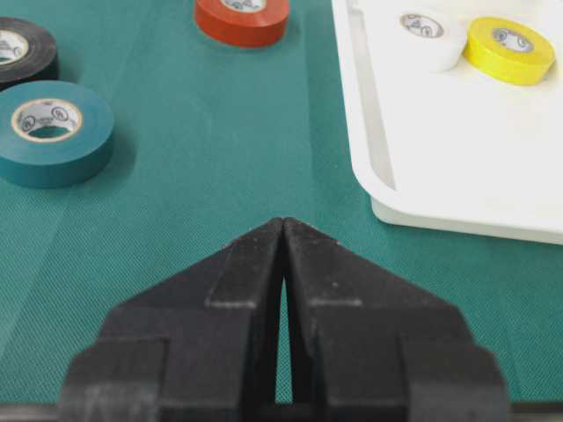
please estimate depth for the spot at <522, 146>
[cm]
41.0 centimeters, roughly.
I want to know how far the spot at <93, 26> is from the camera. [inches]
16.2 inches from the camera.
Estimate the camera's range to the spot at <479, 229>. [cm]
Looks like 31.1 centimeters.
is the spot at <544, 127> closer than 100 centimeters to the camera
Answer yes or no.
Yes
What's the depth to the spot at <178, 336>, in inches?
I'd say 3.1 inches.
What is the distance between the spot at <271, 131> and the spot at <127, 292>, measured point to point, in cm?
About 15.0 centimeters apart.
